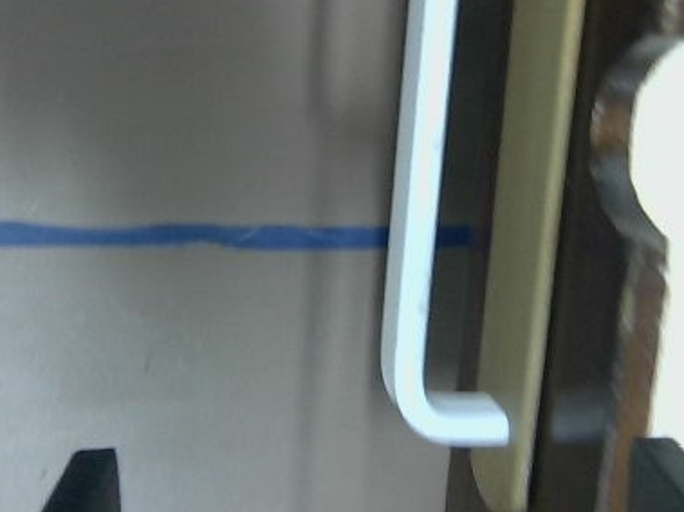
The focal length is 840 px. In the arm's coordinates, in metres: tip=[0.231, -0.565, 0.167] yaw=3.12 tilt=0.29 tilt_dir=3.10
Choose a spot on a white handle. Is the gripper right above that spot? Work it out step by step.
White handle: pixel (434, 87)
Where the gripper would land: (203, 255)
Error right in the picture ≈ 0.031 m
Error up in the picture ≈ 0.070 m
Picture right, in the arm's axes = (cos(yaw), sin(yaw)) = (cos(3.12), sin(3.12)) = (-1.000, 0.022)
Picture up, in the arm's axes = (-sin(yaw), cos(yaw)) = (-0.022, -1.000)
Move = error right * picture right + error up * picture up = 0.031 * (-1.000, 0.022) + 0.070 * (-0.022, -1.000) = (-0.033, -0.069) m
Target = tip + move = (0.231, -0.565) + (-0.033, -0.069) = (0.198, -0.634) m
Length of the move = sqrt((-0.033)^2 + (-0.069)^2) = 0.076 m
Lined up (within 0.02 m)? 0.076 >= 0.02, so no
